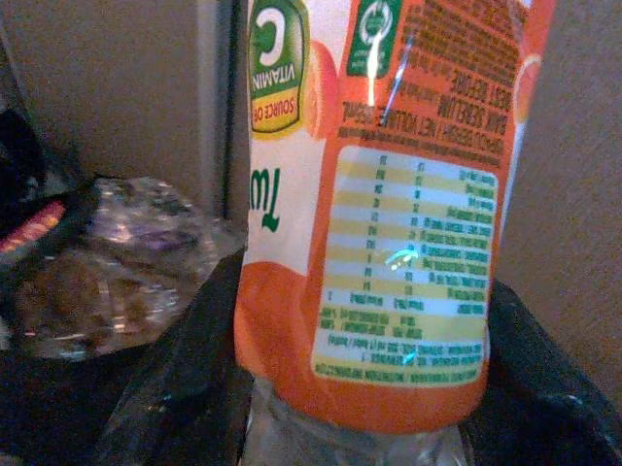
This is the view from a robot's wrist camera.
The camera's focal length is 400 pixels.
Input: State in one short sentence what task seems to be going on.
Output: A bottle seems to be being gripped or picked up by a dark gripper.
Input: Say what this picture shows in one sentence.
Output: A bottle with an orange and white label, seen upside down with a nutrition table and a vitamin C badge, is close to the camera, with dark shapes on either side and clear plastic packaging behind it.
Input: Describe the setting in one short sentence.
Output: It is a dim, cluttered space with crinkly clear plastic packaging on the left and plain grey-brown surfaces behind.
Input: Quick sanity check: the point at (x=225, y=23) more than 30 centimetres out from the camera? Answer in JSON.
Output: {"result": true}
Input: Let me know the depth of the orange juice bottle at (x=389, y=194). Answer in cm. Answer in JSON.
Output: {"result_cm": 5.7}
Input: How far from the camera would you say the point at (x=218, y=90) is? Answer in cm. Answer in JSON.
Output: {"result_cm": 52.2}
